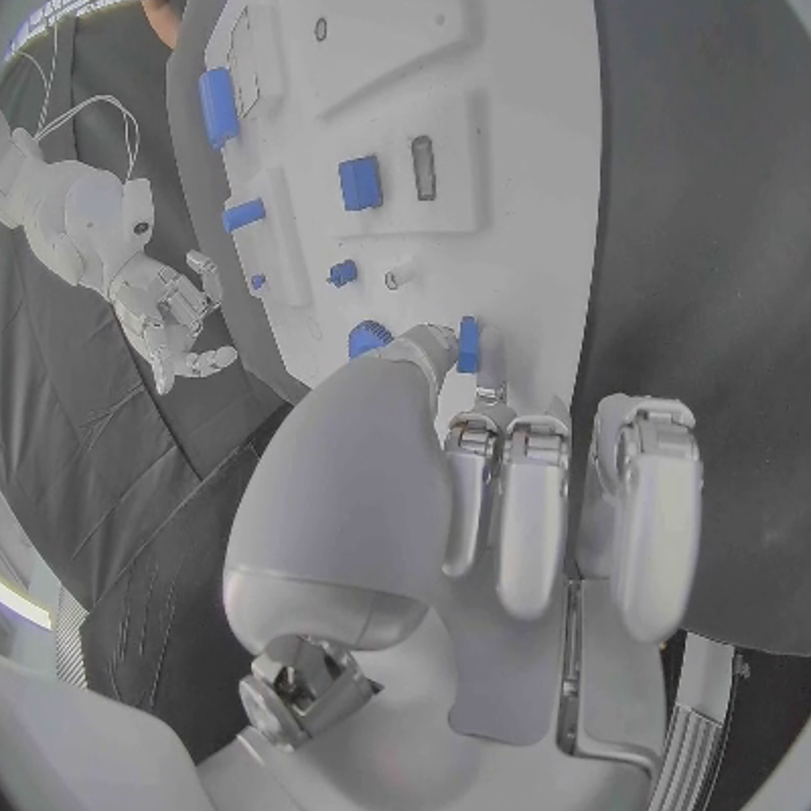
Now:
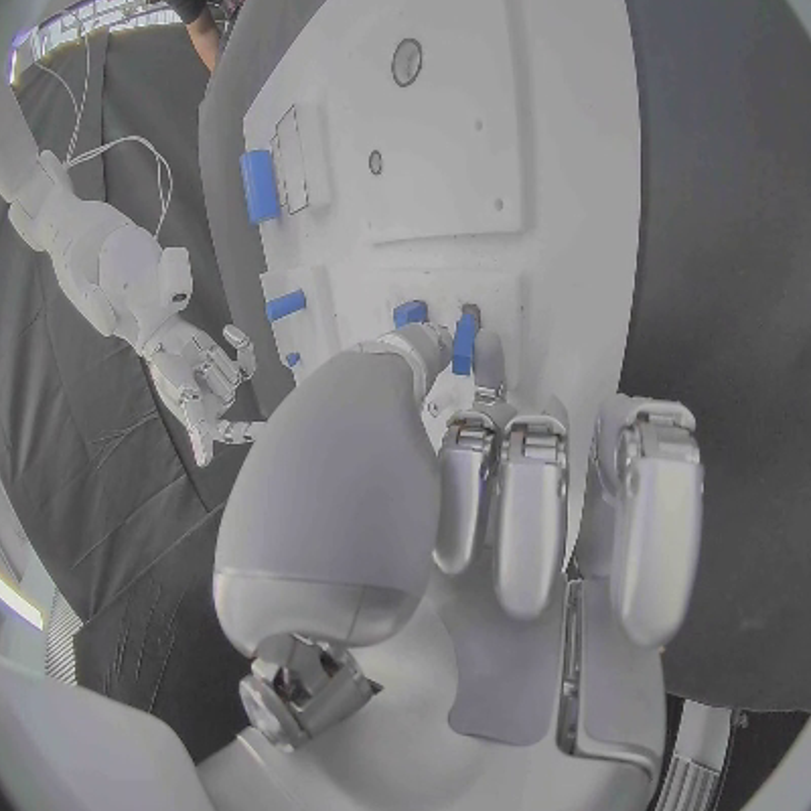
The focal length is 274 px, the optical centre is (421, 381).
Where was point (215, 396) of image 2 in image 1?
[181, 326]
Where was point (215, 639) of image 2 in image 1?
[214, 605]
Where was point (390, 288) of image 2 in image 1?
[340, 154]
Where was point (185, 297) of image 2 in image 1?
[147, 227]
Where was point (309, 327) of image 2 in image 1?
[270, 241]
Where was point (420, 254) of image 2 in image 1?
[369, 110]
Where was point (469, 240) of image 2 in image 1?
[417, 76]
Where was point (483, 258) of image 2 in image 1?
[433, 90]
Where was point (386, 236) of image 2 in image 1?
[333, 100]
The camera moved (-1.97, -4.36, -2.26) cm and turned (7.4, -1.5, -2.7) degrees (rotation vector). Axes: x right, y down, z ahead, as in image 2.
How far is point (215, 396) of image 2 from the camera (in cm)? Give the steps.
Same point in image 1: (181, 326)
Lens distortion: too large to triangulate
Estimated depth: about 26.5 cm
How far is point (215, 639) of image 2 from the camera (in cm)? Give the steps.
Same point in image 1: (214, 605)
Lens distortion: too large to triangulate
Estimated depth: about 59.2 cm
